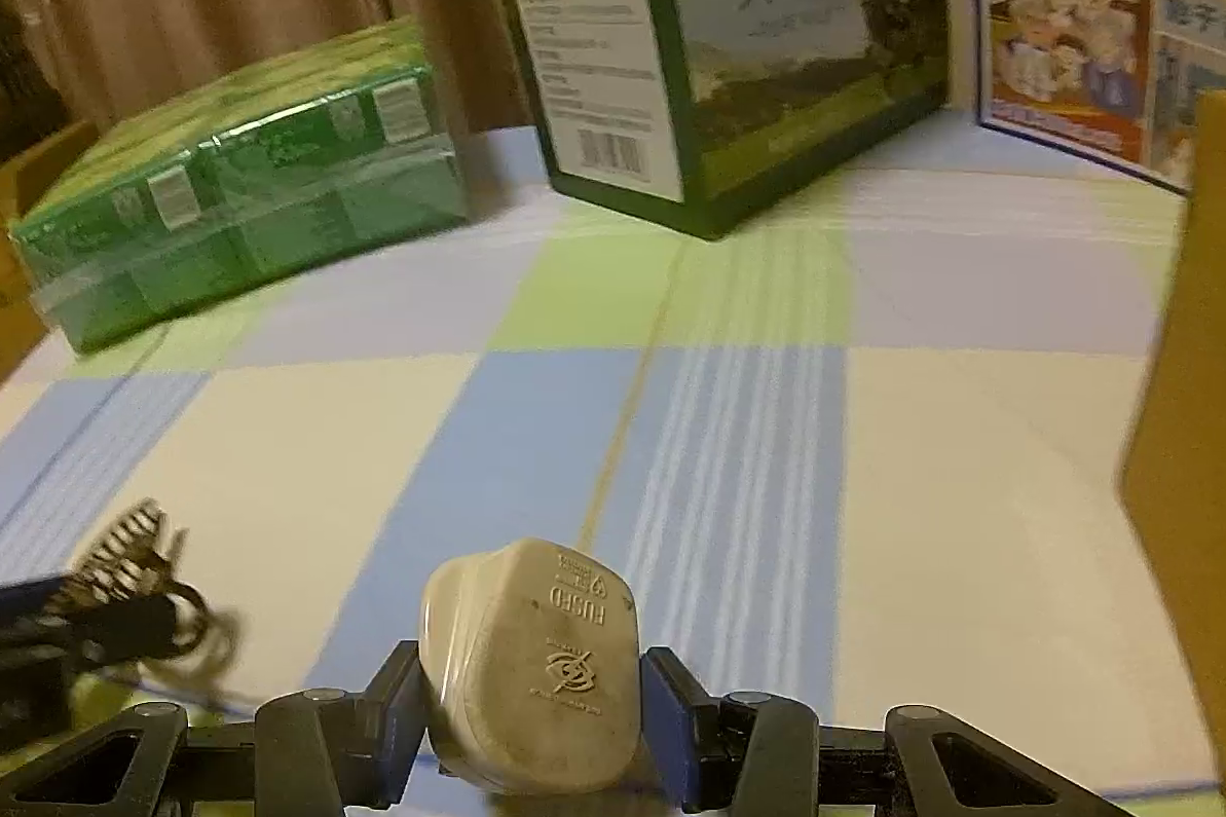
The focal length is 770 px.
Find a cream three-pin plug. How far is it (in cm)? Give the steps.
Location: (537, 673)
Edge pixels: (530, 539), (530, 794)
Span in pixels = 794 - 539 = 255 px
True span ≈ 4.5 cm
Distance = focal length × true span / span in pixels = 770 × 4.5 / 255 = 13.6 cm
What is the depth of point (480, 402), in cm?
29.2
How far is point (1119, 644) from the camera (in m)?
0.158
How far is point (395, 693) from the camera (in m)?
0.113
